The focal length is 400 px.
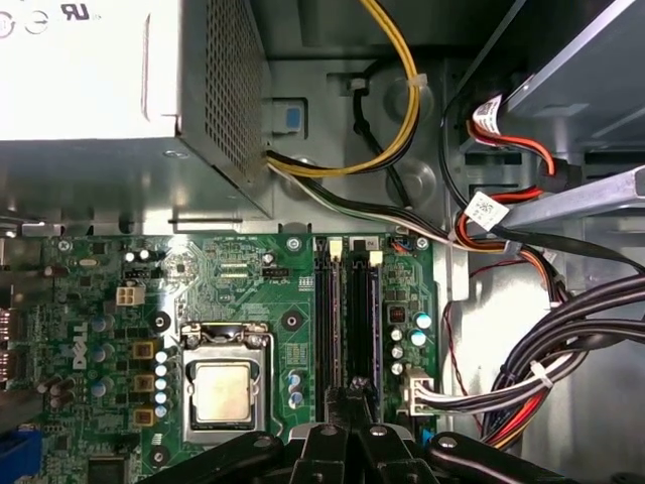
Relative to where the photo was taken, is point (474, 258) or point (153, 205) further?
point (474, 258)

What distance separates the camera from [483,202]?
15.1 centimetres

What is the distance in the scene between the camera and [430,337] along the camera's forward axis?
0.220 meters

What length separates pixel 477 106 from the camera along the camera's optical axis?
0.588ft

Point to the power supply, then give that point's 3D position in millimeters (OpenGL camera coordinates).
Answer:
(102,70), at (-49, 40, -88)

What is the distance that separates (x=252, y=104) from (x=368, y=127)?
0.085 metres

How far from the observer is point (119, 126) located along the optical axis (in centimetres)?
8.8

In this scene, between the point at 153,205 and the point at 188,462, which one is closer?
the point at 188,462

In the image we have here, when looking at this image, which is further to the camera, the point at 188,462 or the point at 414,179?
the point at 414,179

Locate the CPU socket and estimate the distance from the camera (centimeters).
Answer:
(224,388), 21.8 centimeters

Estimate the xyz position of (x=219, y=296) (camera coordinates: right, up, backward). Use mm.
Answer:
(-58, -28, -226)

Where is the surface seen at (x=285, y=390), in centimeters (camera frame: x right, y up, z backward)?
(-2.0, -8.0, -22.2)

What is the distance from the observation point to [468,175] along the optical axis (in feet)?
0.768

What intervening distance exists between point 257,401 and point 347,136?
6.35 inches

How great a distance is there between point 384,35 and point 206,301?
17.8cm

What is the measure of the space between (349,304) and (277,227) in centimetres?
6.2

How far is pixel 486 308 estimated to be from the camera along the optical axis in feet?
0.779

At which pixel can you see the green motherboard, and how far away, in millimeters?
[253, 293], 226 millimeters

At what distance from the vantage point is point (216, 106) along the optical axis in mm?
118

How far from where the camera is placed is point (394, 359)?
0.706ft
